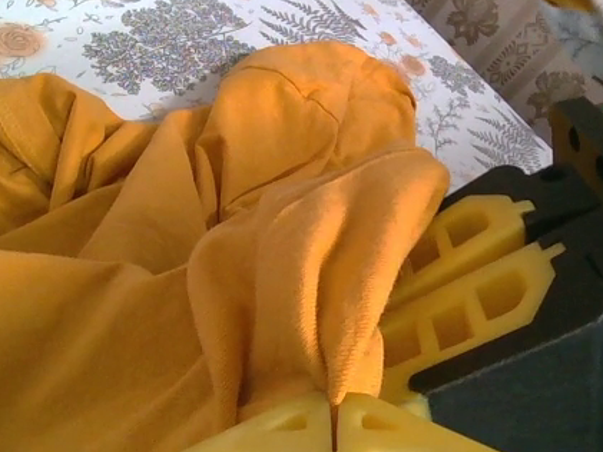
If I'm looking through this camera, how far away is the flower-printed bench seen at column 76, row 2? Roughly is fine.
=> Looks like 0.40 m.
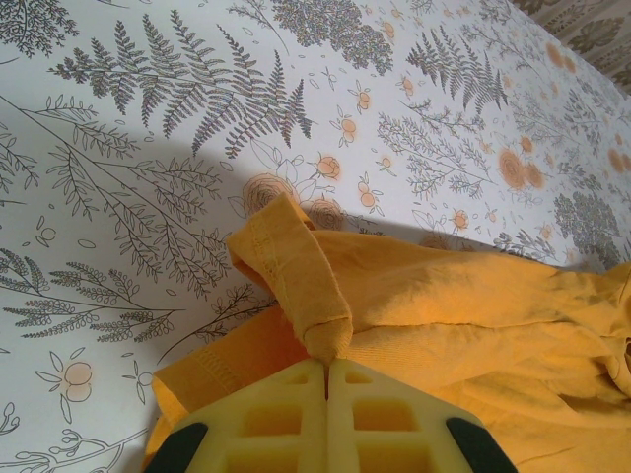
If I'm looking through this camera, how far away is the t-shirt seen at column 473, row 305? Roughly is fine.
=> Looks like 0.25 m.
